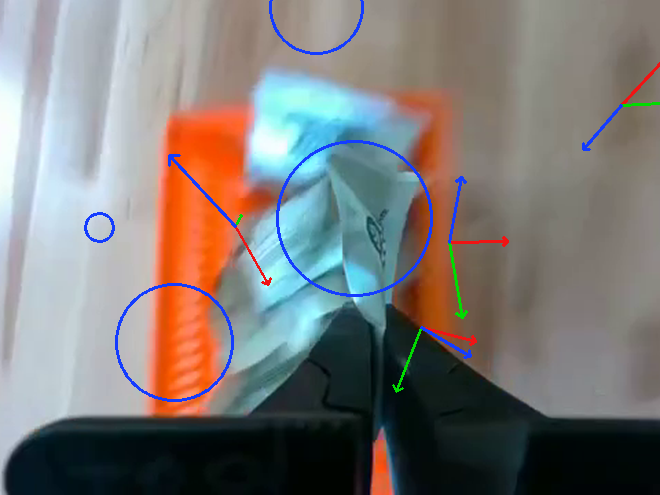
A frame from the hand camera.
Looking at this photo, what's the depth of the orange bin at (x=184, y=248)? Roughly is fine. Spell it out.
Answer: Twenty centimetres.
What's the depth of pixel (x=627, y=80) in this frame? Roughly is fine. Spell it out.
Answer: Twenty-one centimetres.
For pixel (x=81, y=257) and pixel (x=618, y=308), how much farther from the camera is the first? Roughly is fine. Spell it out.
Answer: Seven centimetres.
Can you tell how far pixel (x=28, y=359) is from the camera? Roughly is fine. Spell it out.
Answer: Twenty-six centimetres.
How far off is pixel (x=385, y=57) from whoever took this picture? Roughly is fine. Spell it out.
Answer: Twenty-three centimetres.
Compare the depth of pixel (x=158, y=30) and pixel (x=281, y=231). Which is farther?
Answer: Pixel (x=158, y=30).
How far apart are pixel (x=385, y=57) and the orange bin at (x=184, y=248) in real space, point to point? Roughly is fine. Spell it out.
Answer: Fourteen centimetres.
